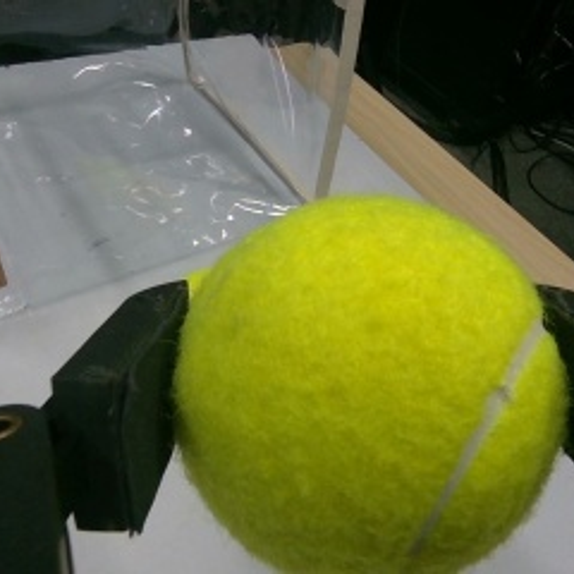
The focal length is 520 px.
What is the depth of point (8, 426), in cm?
6.5
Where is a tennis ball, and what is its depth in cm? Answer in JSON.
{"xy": [369, 379], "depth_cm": 6.7}
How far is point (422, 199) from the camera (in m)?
0.44
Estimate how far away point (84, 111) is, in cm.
43.3
